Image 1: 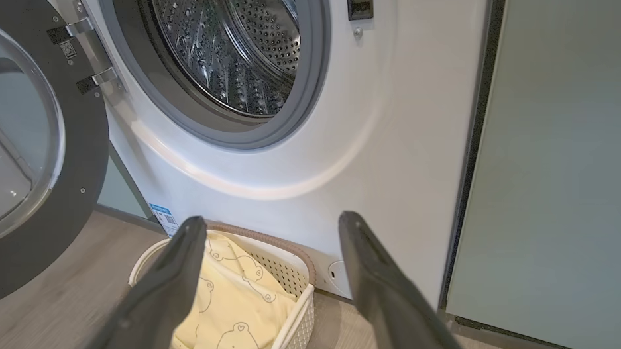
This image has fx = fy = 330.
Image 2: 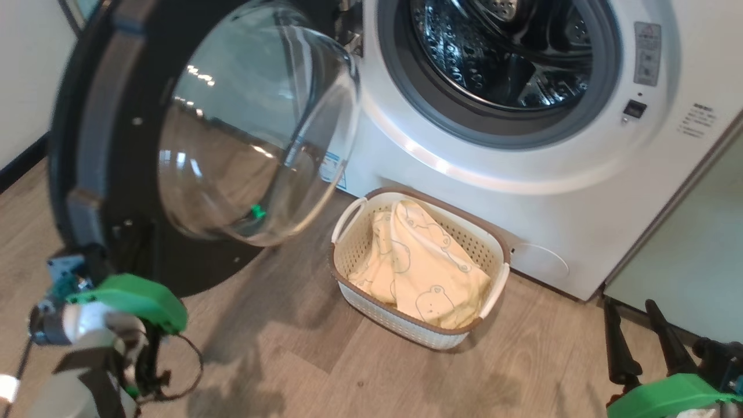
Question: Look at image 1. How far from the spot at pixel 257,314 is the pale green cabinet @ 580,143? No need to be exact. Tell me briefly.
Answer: Just about 16 inches.

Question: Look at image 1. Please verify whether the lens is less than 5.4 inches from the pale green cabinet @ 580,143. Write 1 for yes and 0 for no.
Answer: 0

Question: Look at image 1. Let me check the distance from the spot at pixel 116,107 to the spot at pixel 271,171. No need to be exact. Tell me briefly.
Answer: The distance is about 11 inches.

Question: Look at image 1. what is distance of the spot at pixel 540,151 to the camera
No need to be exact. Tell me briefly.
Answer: Roughly 11 inches from the viewpoint.

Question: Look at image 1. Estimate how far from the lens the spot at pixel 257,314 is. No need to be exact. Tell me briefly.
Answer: Roughly 18 inches.

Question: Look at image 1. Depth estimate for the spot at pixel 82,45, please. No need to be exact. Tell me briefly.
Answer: Somewhere near 17 inches.

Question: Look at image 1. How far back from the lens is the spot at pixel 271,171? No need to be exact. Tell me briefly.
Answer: 18 inches.

